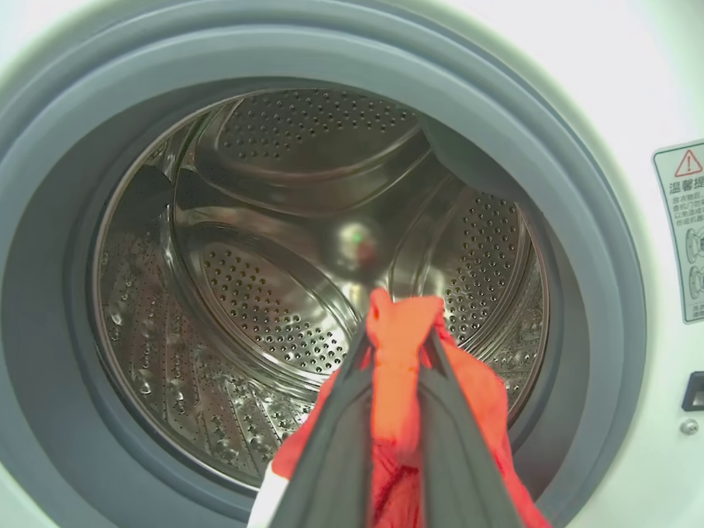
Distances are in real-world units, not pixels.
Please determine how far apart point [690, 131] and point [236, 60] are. My estimate is 163 millimeters.
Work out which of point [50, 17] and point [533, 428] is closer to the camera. Going with point [50, 17].
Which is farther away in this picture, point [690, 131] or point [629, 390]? Probably point [629, 390].
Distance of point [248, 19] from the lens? 135 millimeters or so.
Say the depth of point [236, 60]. Roughly 140 millimeters.
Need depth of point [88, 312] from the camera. I'd say 272 millimeters.
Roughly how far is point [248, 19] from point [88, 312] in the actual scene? Approximately 230 millimeters.
